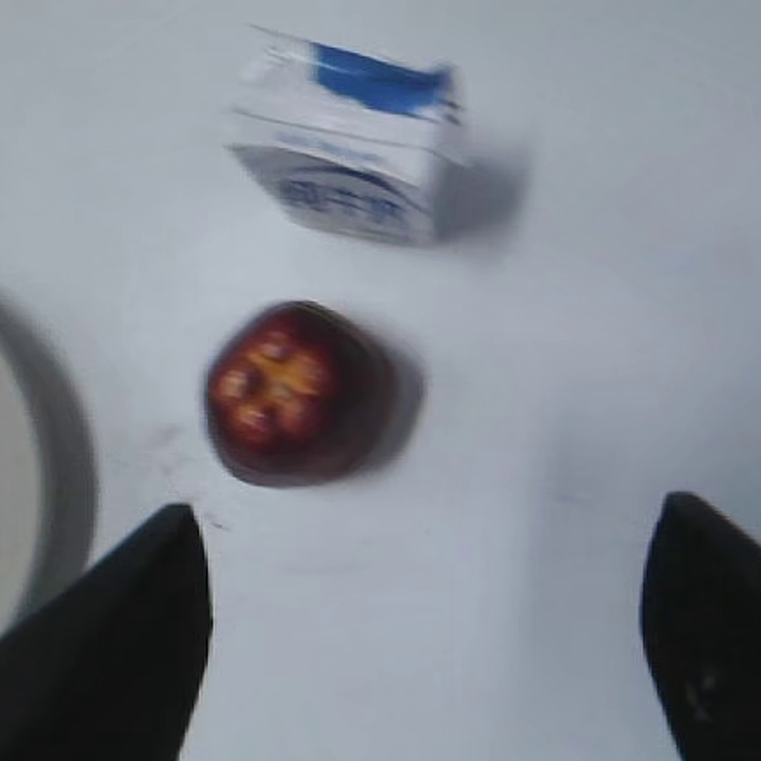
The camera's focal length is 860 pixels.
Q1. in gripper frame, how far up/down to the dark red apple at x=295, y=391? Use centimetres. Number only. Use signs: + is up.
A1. -4.1

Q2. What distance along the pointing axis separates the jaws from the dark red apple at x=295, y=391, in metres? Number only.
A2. 0.152

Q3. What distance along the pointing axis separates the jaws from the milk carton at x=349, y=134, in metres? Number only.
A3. 0.168

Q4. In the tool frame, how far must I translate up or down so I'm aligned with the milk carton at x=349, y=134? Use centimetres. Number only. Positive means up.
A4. 3.6

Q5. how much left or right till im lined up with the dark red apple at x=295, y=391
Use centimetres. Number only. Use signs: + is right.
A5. -4.0

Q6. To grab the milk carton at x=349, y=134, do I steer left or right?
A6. left

